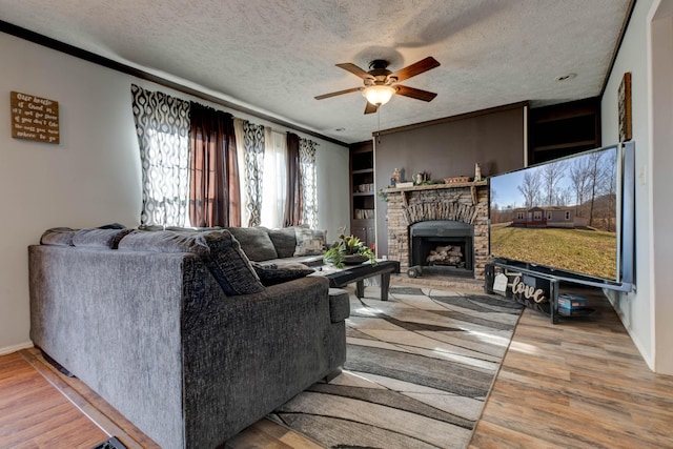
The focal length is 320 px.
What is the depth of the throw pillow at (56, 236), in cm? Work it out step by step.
Opposite edges: (41, 235), (73, 237)
True size ≈ 23.5 cm
Apparent size = √((73 − 41)² + (237 − 235)²) = 32 px
Distance from the camera = focal length × true size / apparent size = 320 × 23.5 / 32 = 235.0 cm
